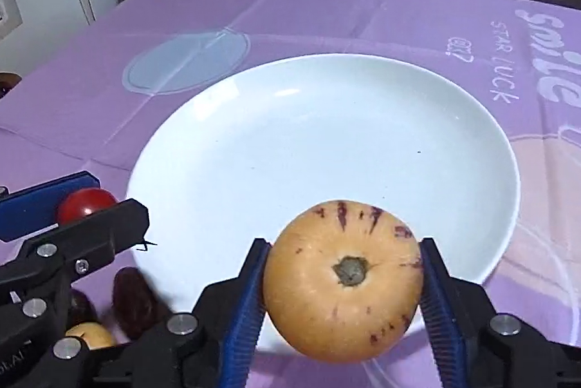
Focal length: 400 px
Looking at the picture, would you say the tomato seen at x=82, y=203 is left or right of the brown fruit seen at x=342, y=278?
Options: right | left
Answer:
left
Down or up in the picture: which way must the brown fruit seen at x=342, y=278 go to end up at the tomato seen at x=82, y=203?
Options: up | down
Answer:
up
Does the brown fruit seen at x=342, y=278 measure wider than 2.1 centimeters?
Options: Yes | No
Answer:
Yes
